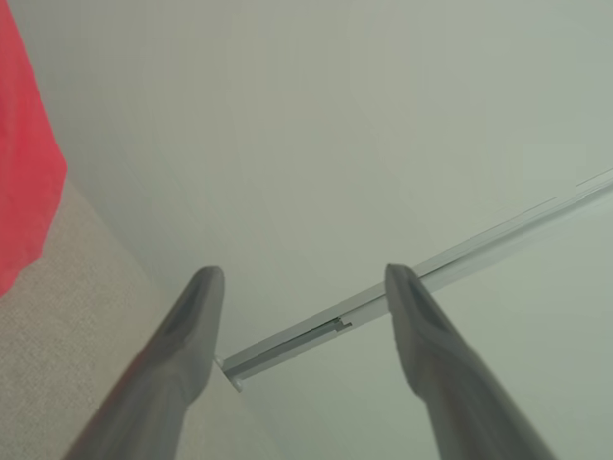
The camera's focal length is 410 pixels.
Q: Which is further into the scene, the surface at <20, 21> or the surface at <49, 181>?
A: The surface at <20, 21> lies farther out.
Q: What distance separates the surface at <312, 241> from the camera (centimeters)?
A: Looks like 71.1 cm.
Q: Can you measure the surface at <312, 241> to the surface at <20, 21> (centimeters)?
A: Just about 52.4 cm.
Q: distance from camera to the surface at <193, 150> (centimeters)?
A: Maybe 63.6 cm.
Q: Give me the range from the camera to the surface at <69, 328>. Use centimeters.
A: Around 27.0 cm.
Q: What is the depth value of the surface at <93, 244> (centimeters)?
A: Estimated at 36.2 cm.
